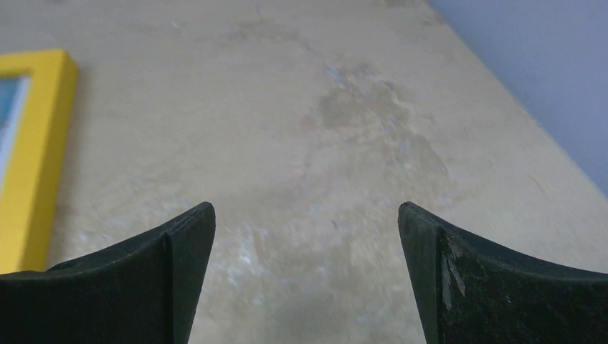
How far is the yellow bar from me, looking through this camera, in metres?
0.187 metres.

I need to center on the yellow bar. Shift left or right?
Left.

